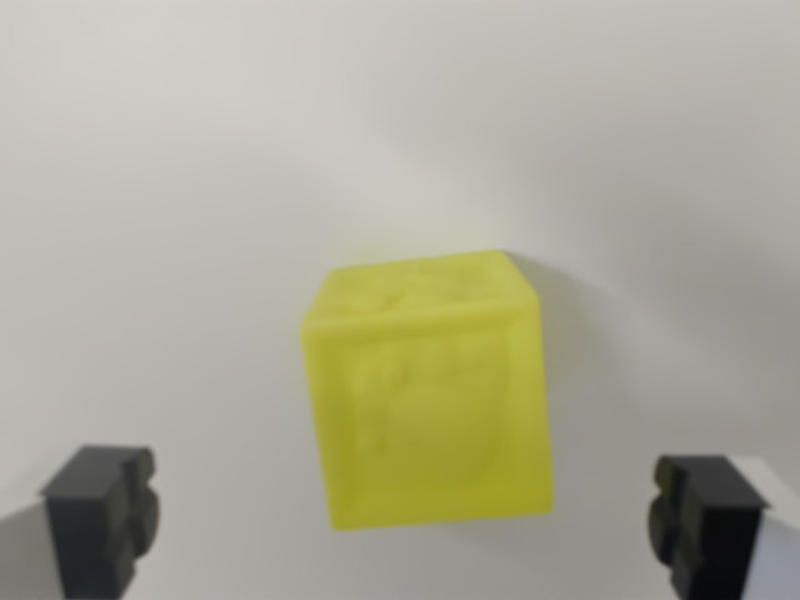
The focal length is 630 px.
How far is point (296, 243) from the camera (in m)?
0.187
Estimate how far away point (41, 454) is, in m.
0.205
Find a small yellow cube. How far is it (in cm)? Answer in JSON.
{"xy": [423, 349], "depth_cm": 14.7}
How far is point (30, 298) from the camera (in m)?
0.191
